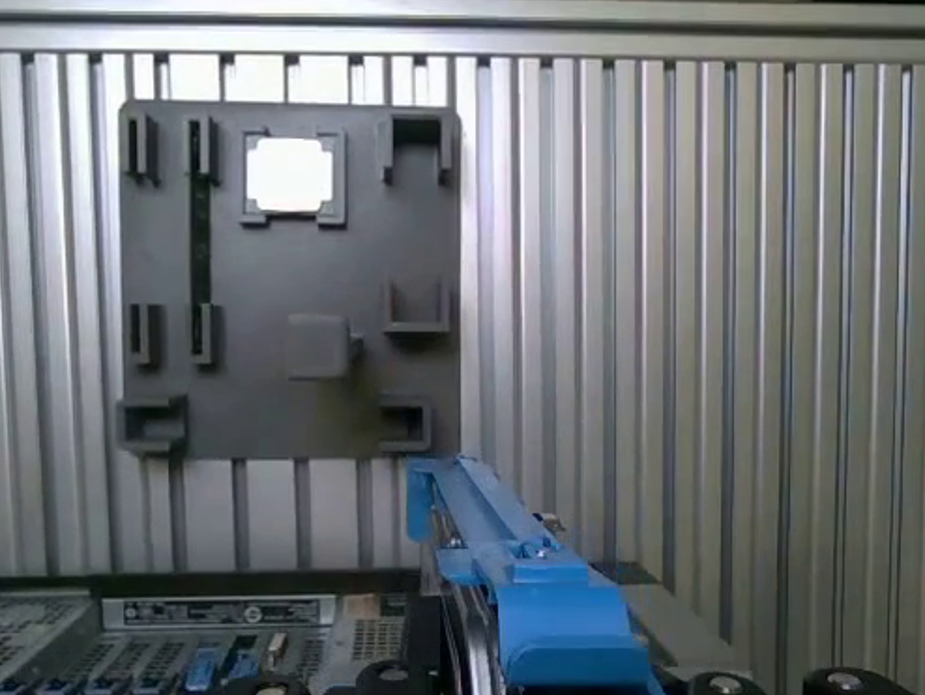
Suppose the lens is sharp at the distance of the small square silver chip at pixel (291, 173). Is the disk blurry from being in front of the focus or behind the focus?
In front of the focus.
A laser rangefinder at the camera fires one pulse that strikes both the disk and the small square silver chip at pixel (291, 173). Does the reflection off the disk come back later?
No.
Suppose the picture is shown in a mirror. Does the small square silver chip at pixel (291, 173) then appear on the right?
Yes.
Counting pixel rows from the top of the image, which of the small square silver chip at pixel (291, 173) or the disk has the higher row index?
The disk.
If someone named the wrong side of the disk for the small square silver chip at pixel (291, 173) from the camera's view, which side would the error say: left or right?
Right.
